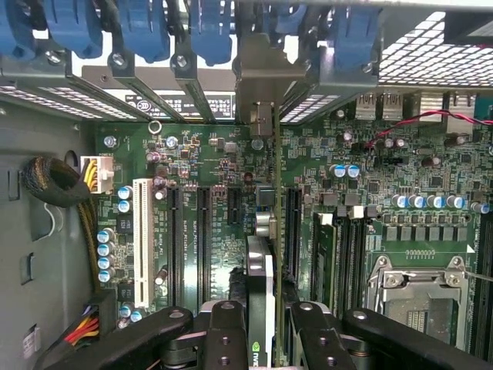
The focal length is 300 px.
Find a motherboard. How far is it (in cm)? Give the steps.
Pixel: (380, 225)
Endpoints: (97, 198), (478, 238)
Apparent span = √((478 - 97)² + (238 - 198)²) = 383 px
Real span ≈ 27.4 cm
Distance = focal length · real span / apparent span = 300 · 27.4 / 383 = 21.5 cm
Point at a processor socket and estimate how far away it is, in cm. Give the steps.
Pixel: (424, 298)
Endpoints: (365, 299), (467, 303)
Apparent span = √((467 - 365)² + (303 - 299)²) = 102 px
Real span ≈ 7.7 cm
Distance = focal length · real span / apparent span = 300 · 7.7 / 102 = 22.6 cm
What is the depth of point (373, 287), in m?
0.218
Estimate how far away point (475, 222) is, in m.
0.219
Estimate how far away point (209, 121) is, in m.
0.200
